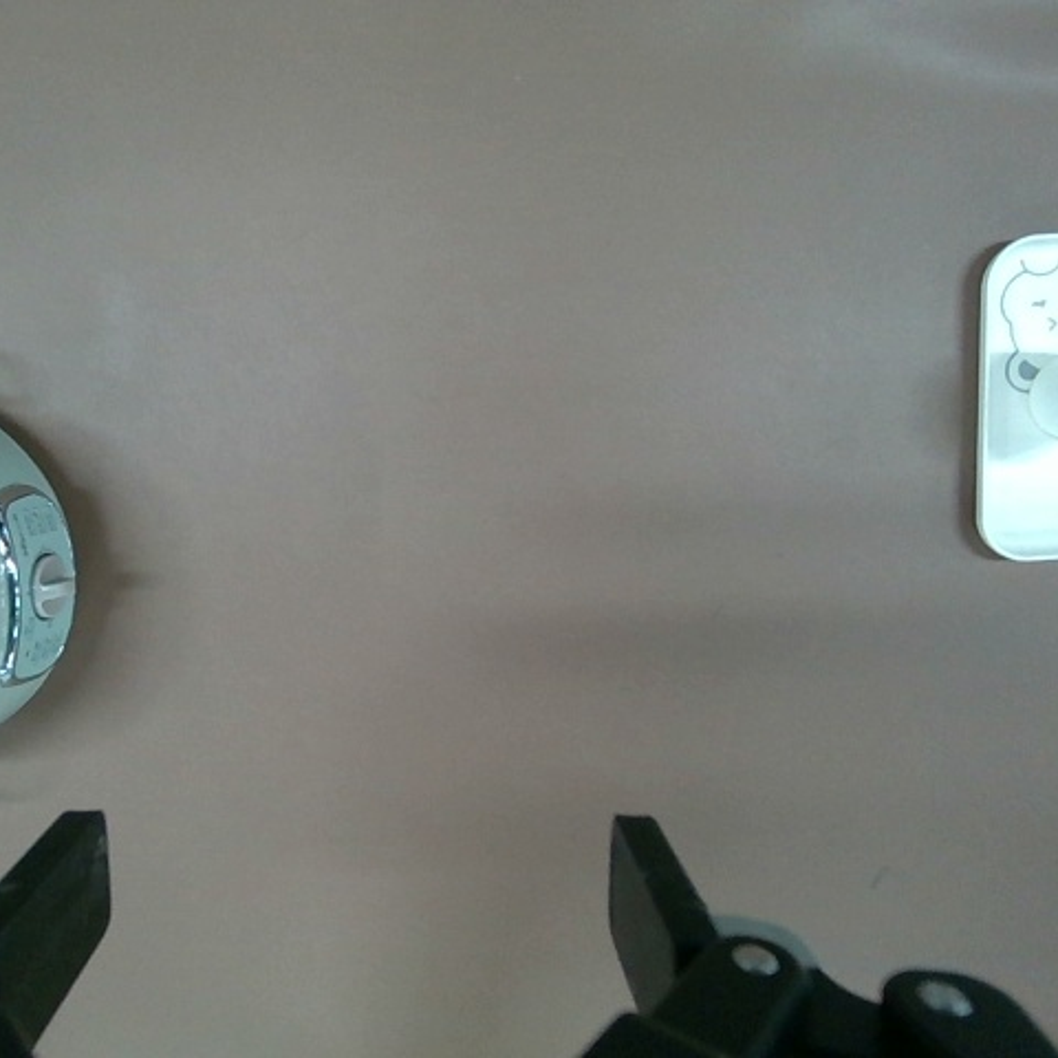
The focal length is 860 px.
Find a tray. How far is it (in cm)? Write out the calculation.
Location: (1023, 519)
Edge pixels: (1042, 234), (1042, 560)
Span in the image = 560 - 234 = 326 px
Physical span ~ 22.3 cm
Distance from the camera = focal length * physical span / span in the image = 860 * 22.3 / 326 = 58.8 cm
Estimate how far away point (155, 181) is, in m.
0.573
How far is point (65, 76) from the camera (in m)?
0.566
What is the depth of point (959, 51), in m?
0.564
